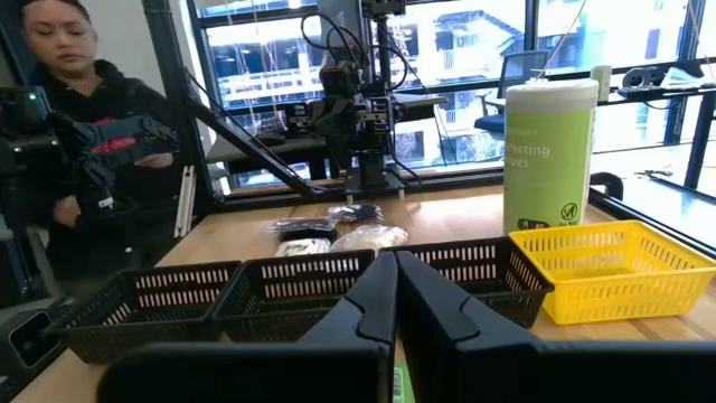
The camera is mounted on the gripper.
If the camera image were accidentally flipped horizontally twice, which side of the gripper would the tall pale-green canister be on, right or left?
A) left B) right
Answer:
B) right
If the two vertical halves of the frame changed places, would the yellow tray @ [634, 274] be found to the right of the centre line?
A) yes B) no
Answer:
B) no
